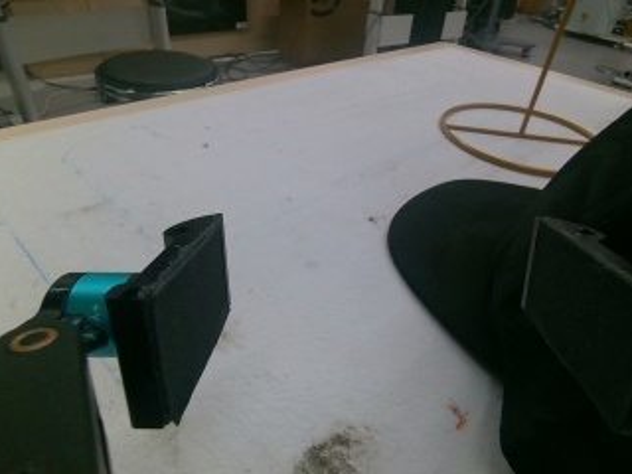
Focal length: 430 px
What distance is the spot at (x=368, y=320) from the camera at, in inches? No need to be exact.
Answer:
8in
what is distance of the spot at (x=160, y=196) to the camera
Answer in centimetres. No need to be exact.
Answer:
29cm
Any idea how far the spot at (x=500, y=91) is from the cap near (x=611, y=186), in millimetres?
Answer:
448mm
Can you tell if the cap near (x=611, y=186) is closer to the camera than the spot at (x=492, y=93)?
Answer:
yep
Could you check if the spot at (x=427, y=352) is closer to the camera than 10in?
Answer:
yep
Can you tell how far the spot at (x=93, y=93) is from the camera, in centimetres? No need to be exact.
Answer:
207cm
